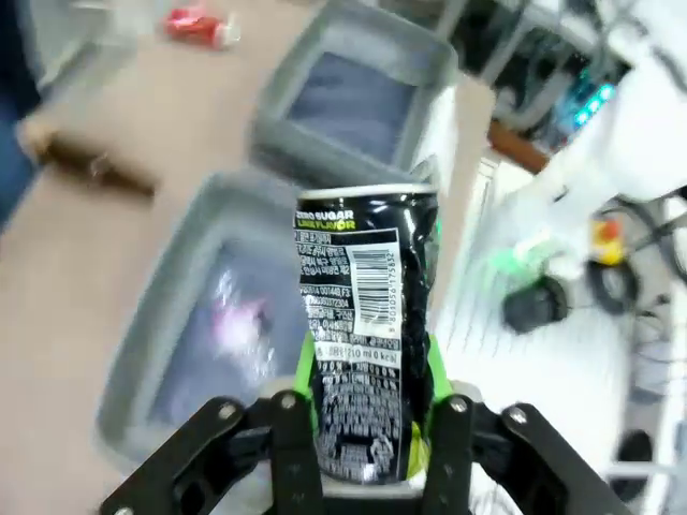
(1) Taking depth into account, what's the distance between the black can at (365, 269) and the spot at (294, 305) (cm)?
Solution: 33.2cm
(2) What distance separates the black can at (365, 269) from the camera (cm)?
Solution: 11.8cm
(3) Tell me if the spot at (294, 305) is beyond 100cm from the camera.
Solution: nope
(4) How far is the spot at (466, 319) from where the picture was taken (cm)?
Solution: 64.1cm
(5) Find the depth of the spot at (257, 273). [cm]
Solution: 44.7cm
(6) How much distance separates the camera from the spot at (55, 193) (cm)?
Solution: 42.9cm
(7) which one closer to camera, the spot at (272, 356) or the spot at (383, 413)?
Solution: the spot at (383, 413)
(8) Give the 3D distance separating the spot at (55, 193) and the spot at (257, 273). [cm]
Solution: 31.7cm
